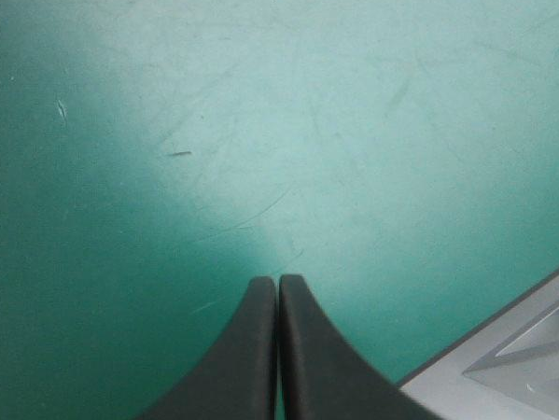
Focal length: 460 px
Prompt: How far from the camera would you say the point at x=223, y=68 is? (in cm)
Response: 19.0 cm

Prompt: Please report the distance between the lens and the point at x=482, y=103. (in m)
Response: 0.202 m

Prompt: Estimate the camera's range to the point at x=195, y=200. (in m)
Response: 0.186 m

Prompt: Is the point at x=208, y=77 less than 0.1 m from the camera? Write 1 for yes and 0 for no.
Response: 0

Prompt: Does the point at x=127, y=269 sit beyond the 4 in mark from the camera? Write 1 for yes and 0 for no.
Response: 1

